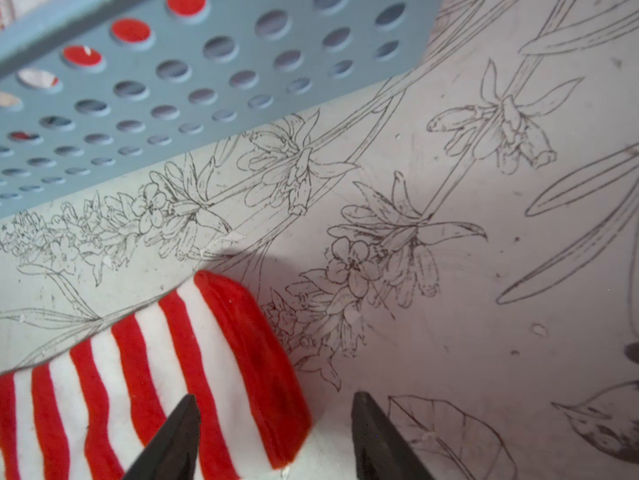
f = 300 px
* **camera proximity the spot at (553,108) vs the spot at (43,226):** The spot at (553,108)
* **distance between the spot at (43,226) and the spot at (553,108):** 0.242 m
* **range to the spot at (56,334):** 0.144 m
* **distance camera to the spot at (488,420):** 0.111 m
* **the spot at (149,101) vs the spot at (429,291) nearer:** The spot at (149,101)
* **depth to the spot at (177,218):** 0.136 m
